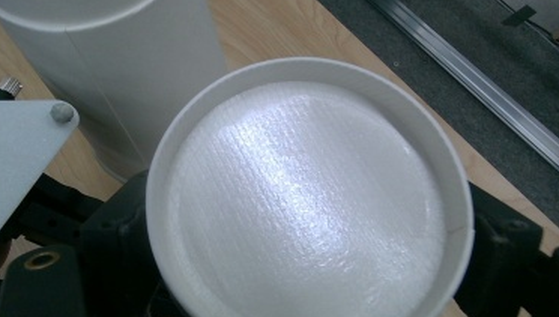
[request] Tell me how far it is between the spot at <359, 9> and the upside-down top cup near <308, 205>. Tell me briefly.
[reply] Approximately 144.1 cm.
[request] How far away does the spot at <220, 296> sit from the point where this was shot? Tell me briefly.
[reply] Around 6.7 cm.
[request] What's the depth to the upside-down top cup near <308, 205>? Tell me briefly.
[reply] Depth: 7.4 cm.
